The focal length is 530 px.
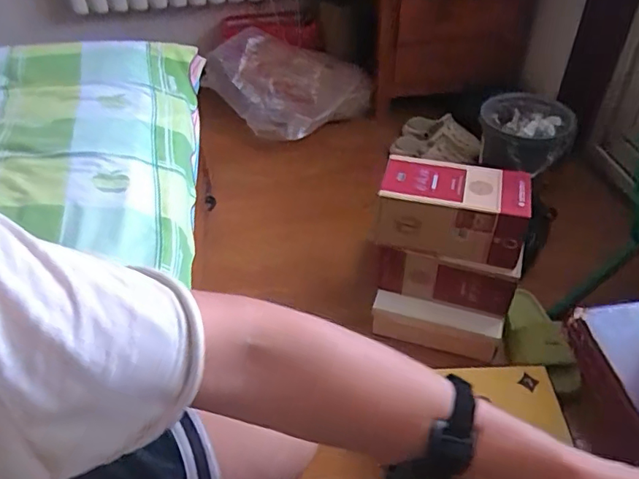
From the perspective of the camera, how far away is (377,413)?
35.6cm

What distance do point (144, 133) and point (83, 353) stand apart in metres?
0.86

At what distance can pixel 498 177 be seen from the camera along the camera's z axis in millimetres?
975

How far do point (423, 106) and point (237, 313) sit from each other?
150.1 centimetres

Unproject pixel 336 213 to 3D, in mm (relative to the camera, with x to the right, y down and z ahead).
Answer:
(49, -76, 1551)

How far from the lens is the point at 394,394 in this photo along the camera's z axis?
0.36 meters

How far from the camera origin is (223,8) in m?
1.87

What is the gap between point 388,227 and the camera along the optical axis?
3.461 feet

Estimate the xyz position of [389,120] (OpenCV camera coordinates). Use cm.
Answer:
(24.0, -40.9, 181.0)

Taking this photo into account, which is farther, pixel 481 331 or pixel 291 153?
pixel 291 153

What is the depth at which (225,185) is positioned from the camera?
1.67 metres

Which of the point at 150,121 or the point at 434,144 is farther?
the point at 434,144

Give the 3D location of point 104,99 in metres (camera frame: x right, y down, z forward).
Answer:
(-0.457, -0.298, 1.126)

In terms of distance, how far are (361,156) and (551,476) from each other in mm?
1238

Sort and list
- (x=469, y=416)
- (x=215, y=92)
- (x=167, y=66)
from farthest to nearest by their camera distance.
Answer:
1. (x=215, y=92)
2. (x=167, y=66)
3. (x=469, y=416)

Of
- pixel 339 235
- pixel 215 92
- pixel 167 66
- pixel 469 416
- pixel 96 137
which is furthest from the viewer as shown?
pixel 215 92

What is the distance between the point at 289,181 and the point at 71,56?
2.214 feet

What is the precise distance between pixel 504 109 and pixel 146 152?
0.90 m

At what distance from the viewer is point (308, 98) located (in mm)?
1710

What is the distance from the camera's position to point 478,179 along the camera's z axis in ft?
3.26

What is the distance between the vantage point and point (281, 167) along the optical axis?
1.64m

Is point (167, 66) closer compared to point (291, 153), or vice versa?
point (167, 66)

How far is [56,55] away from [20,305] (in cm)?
117.1
